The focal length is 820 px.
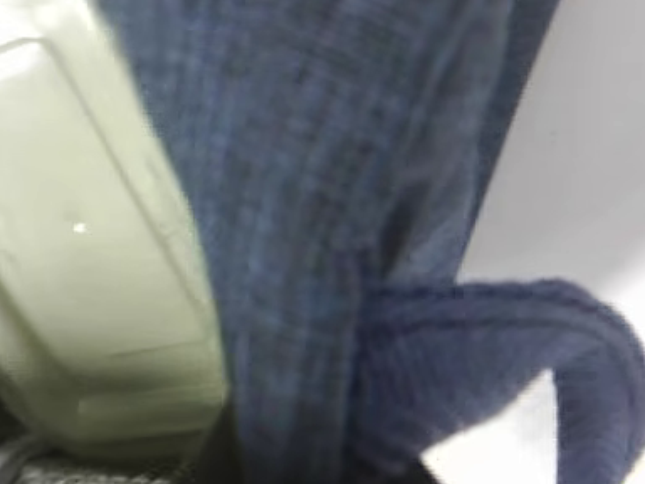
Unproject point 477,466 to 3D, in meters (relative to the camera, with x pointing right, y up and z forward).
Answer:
(0.045, -0.066, 0.243)

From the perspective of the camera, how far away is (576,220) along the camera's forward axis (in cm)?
21.9

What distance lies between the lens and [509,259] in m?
0.229

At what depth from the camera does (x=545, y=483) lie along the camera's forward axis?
23.4cm

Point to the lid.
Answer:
(0, 155)

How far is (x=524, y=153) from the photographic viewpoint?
0.222 meters

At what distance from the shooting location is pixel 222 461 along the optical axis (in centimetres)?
8.9

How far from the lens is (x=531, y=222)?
225 mm

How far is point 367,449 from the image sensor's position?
3.59 inches

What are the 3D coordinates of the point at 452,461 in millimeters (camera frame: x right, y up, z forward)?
(39, -65, 247)

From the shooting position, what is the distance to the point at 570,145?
0.709 feet
